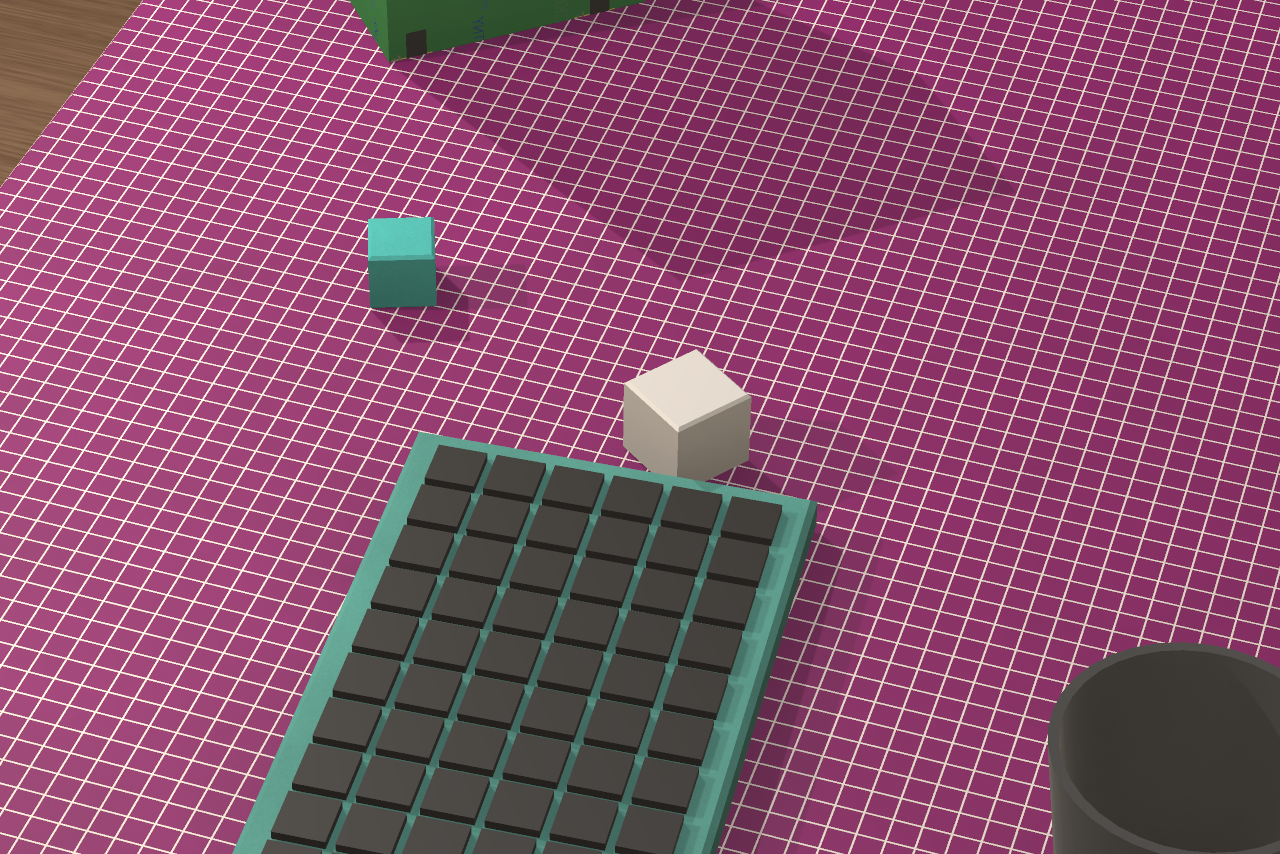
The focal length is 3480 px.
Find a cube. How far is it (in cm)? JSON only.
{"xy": [402, 262], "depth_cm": 116.2}
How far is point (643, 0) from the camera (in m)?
1.311
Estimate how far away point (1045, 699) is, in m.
1.043
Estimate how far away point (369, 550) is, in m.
1.068
